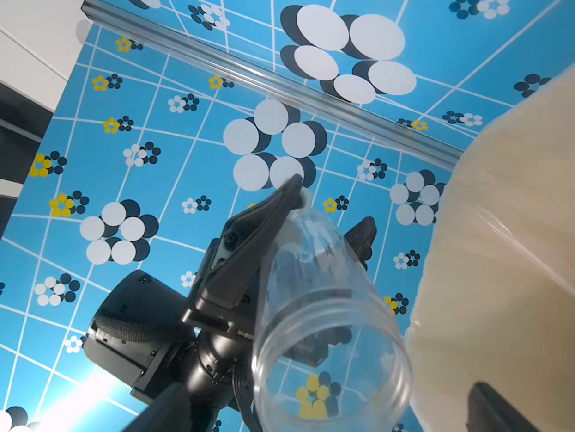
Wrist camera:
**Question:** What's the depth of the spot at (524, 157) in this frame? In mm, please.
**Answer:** I'd estimate 217 millimeters.

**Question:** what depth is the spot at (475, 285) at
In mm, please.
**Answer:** The camera is 242 millimeters from the spot at (475, 285).

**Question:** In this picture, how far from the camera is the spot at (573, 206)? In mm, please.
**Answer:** That's 214 millimeters.

